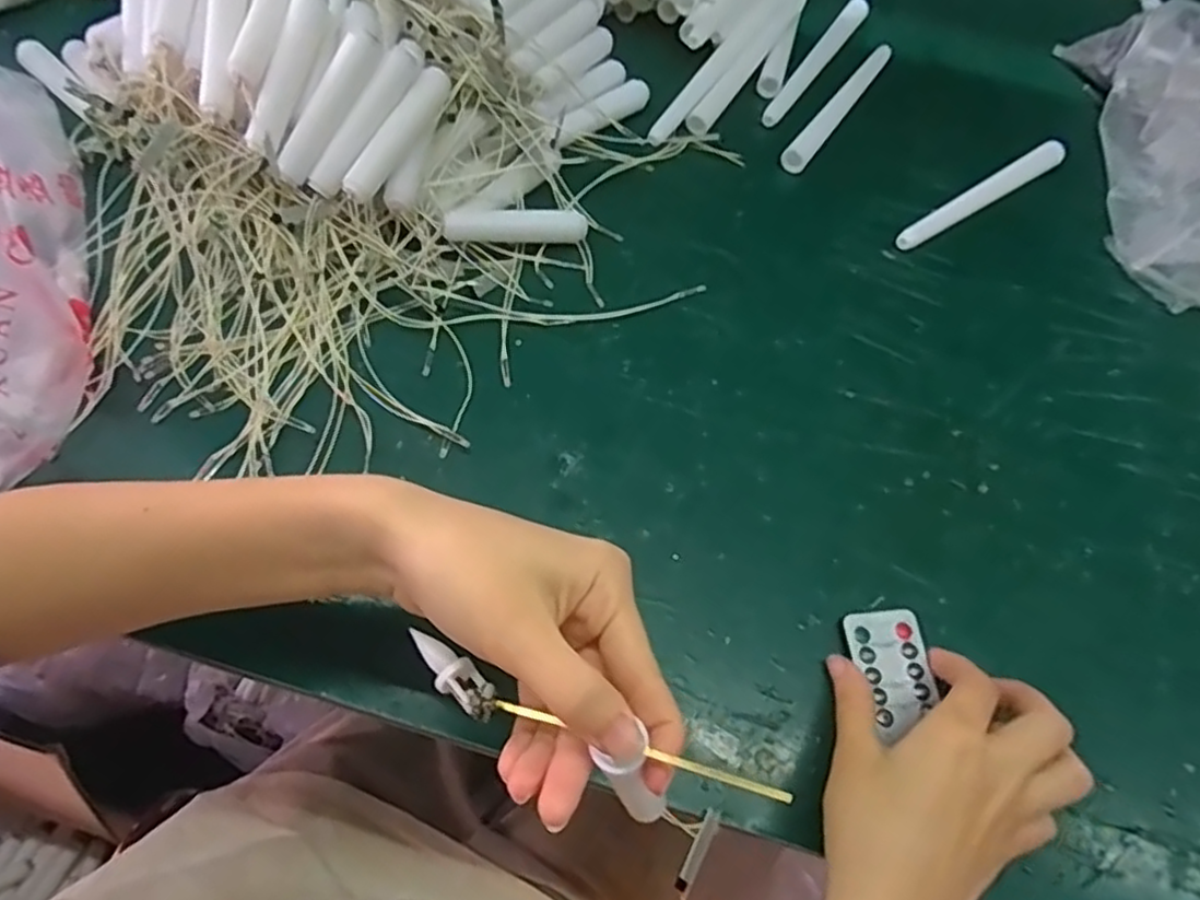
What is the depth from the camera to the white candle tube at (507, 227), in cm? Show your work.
Opposite edges: (443, 226), (588, 226)
Actual size across the line of sight ≈ 8.9 cm
Size in pixels = 588 − 443 = 145 px
Focal length ≈ 750 px
Distance = focal length × actual size ÷ size in pixels = 750 × 8.9 ÷ 145 = 46.0 cm
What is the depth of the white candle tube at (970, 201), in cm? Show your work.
Opposite edges: (896, 246), (1064, 145)
Actual size across the line of sight ≈ 13.3 cm
Size in pixels = √((1064 − 896)² + (246 − 145)²) = 196 px
Distance = focal length × actual size ÷ size in pixels = 750 × 13.3 ÷ 196 = 50.9 cm
